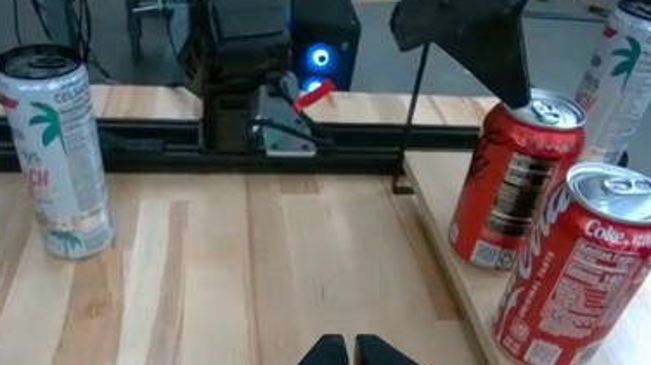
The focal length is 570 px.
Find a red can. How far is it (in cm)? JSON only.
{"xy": [599, 236], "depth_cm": 28.2}
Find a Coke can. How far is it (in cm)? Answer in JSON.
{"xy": [530, 139], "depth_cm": 34.6}
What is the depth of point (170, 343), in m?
0.404
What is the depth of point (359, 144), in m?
0.612
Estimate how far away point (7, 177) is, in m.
0.530
